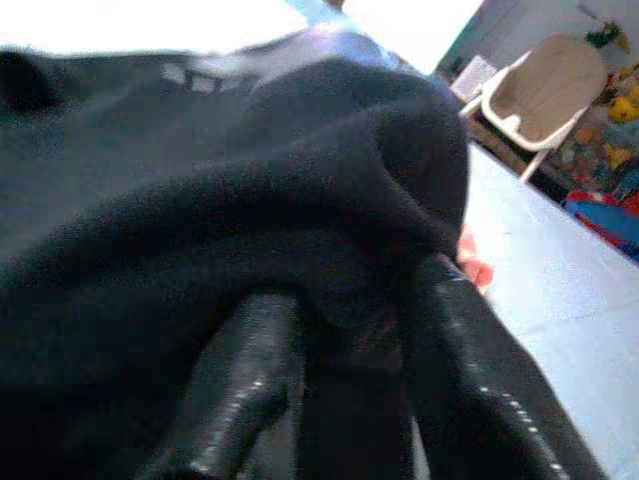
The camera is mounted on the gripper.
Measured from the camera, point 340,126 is 79 millimetres away.
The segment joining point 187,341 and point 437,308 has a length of 45 millimetres.
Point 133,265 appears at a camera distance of 70 millimetres.
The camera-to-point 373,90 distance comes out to 98 millimetres.
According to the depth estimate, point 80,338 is 72 millimetres from the camera.
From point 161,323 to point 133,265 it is 11 millimetres.
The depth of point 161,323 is 72 millimetres.
